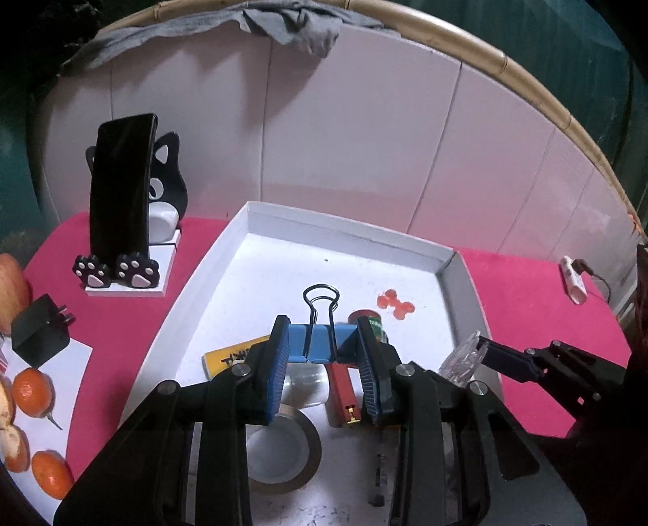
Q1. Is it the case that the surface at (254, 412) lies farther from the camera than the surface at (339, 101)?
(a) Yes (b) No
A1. (b) No

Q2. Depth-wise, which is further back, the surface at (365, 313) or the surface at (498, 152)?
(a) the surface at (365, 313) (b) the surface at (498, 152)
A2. (b) the surface at (498, 152)

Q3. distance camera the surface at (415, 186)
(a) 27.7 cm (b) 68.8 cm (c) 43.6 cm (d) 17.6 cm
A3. (a) 27.7 cm

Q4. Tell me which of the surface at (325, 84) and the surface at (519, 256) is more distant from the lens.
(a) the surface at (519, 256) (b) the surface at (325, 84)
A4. (a) the surface at (519, 256)

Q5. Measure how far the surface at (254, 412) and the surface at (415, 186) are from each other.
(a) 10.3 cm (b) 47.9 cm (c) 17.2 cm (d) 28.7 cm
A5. (d) 28.7 cm

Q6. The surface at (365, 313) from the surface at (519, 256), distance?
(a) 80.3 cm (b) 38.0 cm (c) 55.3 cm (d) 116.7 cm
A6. (b) 38.0 cm

